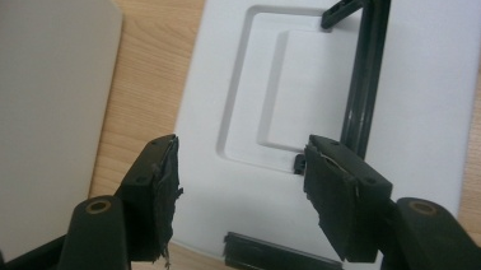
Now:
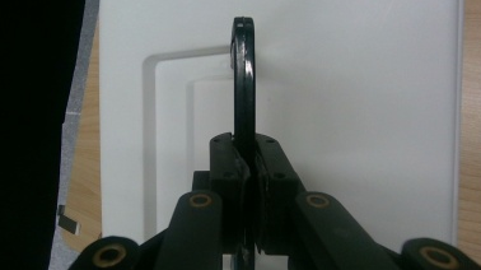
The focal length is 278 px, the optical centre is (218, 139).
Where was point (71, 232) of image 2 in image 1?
out of view
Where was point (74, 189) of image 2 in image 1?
out of view
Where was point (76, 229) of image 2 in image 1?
out of view
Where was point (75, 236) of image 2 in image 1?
out of view
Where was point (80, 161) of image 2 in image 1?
out of view
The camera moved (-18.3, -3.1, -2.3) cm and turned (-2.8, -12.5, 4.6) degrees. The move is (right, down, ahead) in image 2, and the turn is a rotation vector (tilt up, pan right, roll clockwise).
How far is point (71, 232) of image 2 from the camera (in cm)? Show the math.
Same point in image 1: out of view, so can't triangulate
Depth ≈ 46.1 cm
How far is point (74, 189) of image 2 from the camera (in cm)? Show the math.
Same point in image 1: out of view, so can't triangulate
Depth ≈ 46.5 cm
